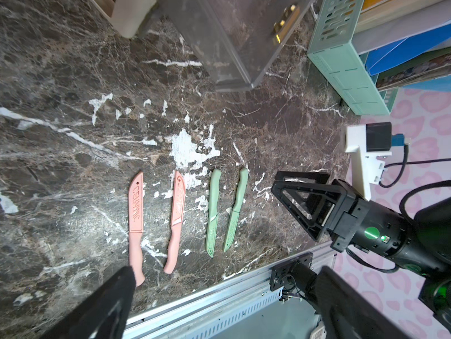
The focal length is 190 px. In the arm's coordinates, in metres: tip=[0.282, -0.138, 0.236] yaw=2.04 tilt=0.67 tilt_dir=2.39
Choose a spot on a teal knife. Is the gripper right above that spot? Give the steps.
Teal knife: pixel (243, 174)
Going straight down, the gripper lands at: (130, 174)
Gap right in the picture ≈ 0.204 m
Gap up in the picture ≈ -0.034 m
Picture right, in the arm's axes = (cos(yaw), sin(yaw)) = (cos(2.04), sin(2.04)) = (-0.452, 0.892)
Picture up, in the arm's axes = (-sin(yaw), cos(yaw)) = (-0.892, -0.452)
Move = gap right × picture right + gap up × picture up = 0.204 × (-0.452, 0.892) + (-0.034) × (-0.892, -0.452) = (-0.062, 0.197) m
Target = tip + move = (0.282, -0.138) + (-0.062, 0.197) = (0.220, 0.059) m
Distance to move = √((-0.062)² + 0.197²) = 0.207 m
Lined up (within 0.02 m)? 0.207 ≥ 0.02, so no
